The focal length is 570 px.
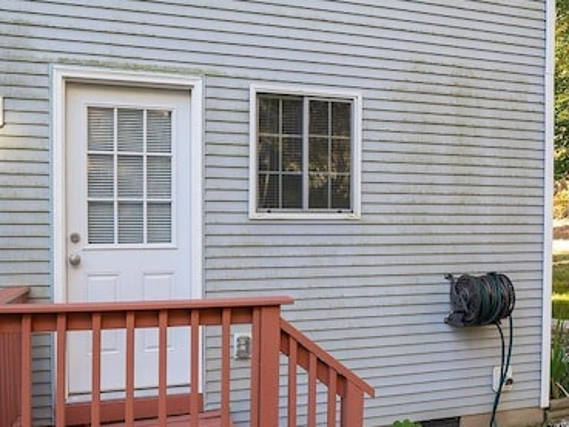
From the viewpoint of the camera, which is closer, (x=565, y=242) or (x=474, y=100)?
(x=474, y=100)

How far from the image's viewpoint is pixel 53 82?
127 inches

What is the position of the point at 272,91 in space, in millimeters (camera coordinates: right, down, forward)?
(-71, -752, 3596)

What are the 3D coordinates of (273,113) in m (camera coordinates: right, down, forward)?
(-0.06, -0.63, 3.63)

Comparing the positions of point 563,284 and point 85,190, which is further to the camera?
point 563,284

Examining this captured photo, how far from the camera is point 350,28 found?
3771 mm

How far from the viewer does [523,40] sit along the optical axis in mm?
4193

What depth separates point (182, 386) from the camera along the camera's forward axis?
135 inches

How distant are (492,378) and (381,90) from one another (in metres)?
2.20

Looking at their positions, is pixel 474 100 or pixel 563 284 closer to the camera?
pixel 474 100

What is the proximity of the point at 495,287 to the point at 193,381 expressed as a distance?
7.47 feet

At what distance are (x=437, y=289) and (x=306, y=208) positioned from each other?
1.11 m

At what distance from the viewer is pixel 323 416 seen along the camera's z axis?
3660 mm

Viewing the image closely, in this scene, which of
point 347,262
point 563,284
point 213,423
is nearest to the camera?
point 213,423

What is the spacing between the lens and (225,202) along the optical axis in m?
3.48

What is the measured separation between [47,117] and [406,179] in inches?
88.0

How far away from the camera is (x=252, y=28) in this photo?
3561mm

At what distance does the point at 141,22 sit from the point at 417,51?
1813mm

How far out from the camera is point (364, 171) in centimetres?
376

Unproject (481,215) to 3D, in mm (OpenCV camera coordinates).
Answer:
(1426, 12, 4048)

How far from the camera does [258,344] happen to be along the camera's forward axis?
2.35 m

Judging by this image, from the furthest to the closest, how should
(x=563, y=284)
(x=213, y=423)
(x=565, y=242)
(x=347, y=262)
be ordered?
(x=565, y=242)
(x=563, y=284)
(x=347, y=262)
(x=213, y=423)

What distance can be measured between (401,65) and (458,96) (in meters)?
0.49
